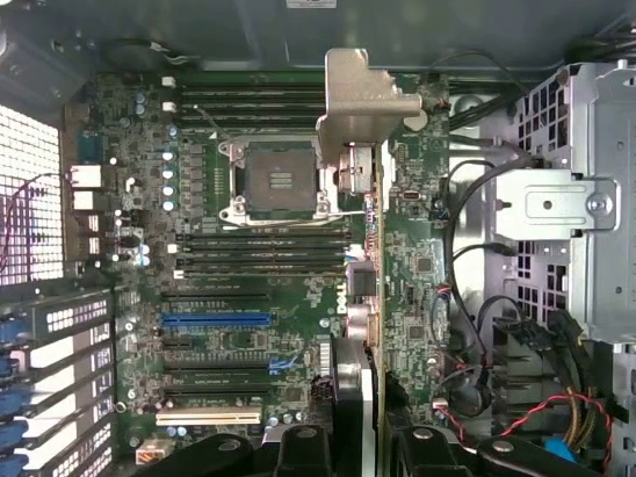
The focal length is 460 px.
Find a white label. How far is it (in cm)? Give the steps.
Location: (296, 0)
Edges: (287, 1), (335, 1)
Span in pixels = 335 − 287 = 48 px
Actual span ≈ 2.9 cm
Distance from the camera = focal length × actual span ÷ span in pixels = 460 × 2.9 ÷ 48 = 27.8 cm
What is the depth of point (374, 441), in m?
0.129
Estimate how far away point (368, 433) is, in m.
0.128
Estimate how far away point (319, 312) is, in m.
0.390
